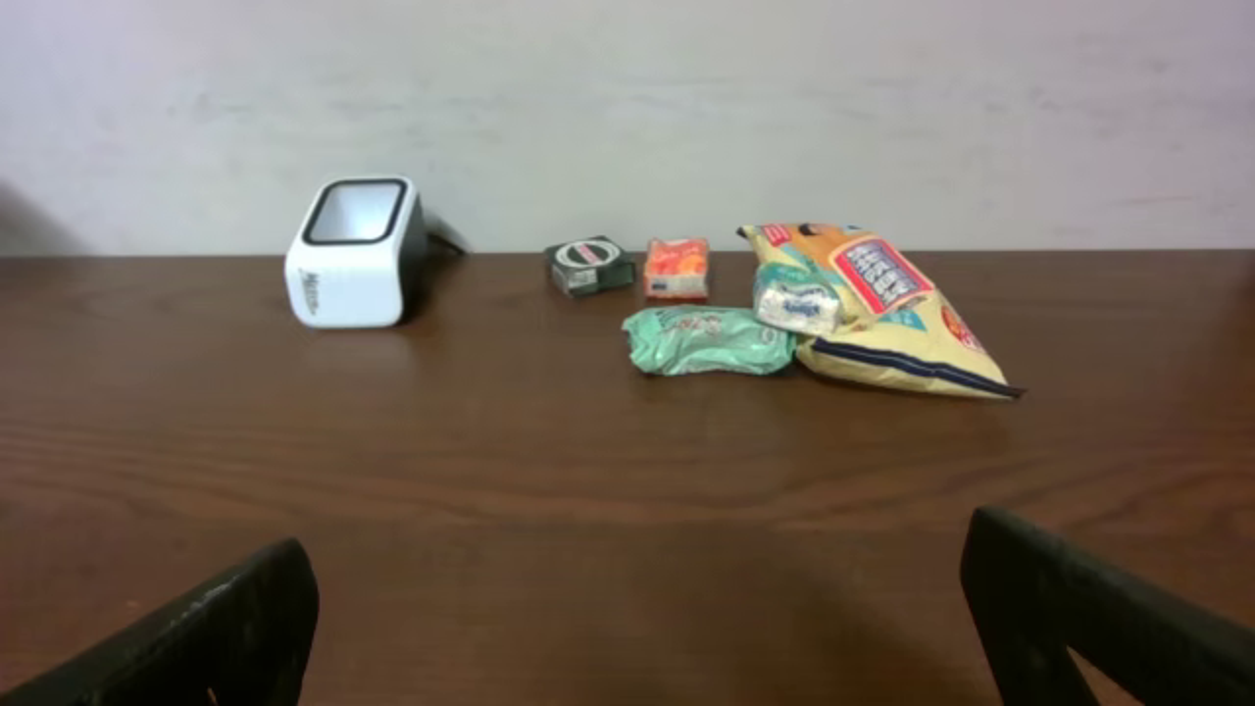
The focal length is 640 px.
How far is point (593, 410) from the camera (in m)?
0.400
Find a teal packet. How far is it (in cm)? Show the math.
Location: (691, 340)
Edge pixels: (630, 340), (793, 340)
Size in pixels = 793 - 630 = 163 px
Real size ≈ 10.5 cm
Depth = focal length · real size / size in pixels = 640 · 10.5 / 163 = 41.2 cm
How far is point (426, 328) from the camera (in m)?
0.496
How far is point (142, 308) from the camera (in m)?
0.542
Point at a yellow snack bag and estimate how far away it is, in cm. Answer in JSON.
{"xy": [904, 344], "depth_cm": 37.7}
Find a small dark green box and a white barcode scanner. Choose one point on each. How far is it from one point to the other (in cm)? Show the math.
Small dark green box: pixel (591, 263), depth ≈ 51.9 cm
White barcode scanner: pixel (355, 253), depth ≈ 46.9 cm
Offset in the image plane ≈ 17.2 cm
Depth offset = 51.9 - 46.9 = 5.0 cm
Total distance = √(offset in the image plane² + depth offset²) = √(17.2² + 5.0²) = 17.9 cm
